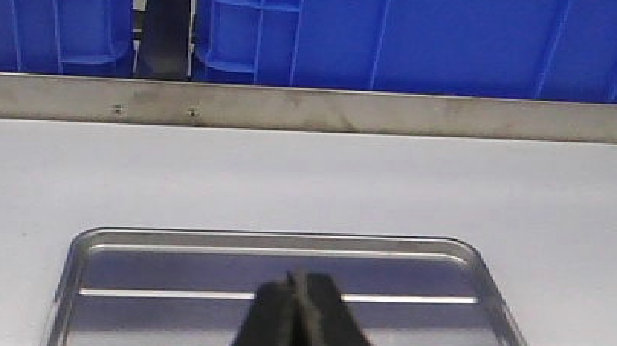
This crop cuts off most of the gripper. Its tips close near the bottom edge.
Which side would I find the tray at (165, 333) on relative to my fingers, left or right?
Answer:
left
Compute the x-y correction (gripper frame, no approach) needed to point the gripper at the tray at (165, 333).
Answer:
6.2 cm left, then 15.5 cm down
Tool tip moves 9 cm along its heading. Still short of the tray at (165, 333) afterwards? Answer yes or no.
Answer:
yes
